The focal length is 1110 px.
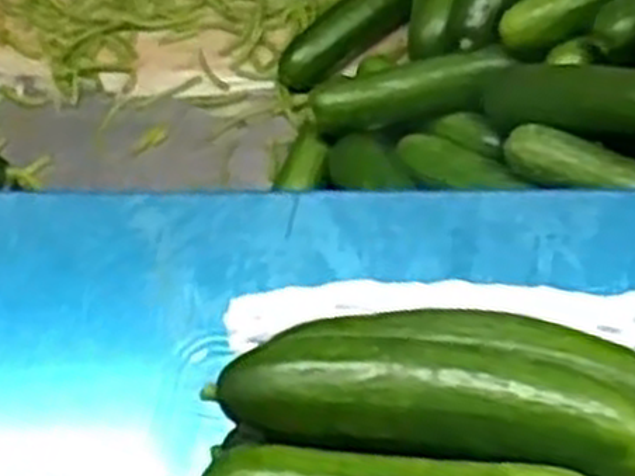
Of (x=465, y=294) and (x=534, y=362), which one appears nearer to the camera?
(x=534, y=362)

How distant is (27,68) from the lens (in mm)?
687

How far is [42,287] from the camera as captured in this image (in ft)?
1.34

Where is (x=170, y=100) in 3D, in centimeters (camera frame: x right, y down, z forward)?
(-8.8, -8.3, 66.2)

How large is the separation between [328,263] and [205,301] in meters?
0.05

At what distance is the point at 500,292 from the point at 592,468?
83mm

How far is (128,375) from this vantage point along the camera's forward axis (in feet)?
1.29

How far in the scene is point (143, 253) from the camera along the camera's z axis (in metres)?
0.41

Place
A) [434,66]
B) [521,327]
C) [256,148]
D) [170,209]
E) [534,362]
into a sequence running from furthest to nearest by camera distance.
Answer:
[256,148] > [434,66] > [170,209] > [521,327] > [534,362]

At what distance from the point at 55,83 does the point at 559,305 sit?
421 mm

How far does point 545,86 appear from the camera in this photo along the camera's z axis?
54.5cm

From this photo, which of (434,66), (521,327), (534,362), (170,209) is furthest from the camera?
(434,66)

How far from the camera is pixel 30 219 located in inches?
16.53

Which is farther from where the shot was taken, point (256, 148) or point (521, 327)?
point (256, 148)

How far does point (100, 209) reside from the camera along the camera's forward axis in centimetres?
42.1

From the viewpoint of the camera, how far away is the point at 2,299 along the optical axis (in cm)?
40.7

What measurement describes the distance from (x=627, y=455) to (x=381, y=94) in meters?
0.33

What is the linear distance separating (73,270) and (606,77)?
0.27 meters

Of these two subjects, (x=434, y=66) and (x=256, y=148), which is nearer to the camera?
(x=434, y=66)

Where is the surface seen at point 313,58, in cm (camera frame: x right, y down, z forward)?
(-0.2, -10.5, 64.1)

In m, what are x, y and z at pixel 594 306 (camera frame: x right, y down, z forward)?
(0.088, 0.022, 0.351)

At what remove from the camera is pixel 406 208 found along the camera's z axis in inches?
16.22
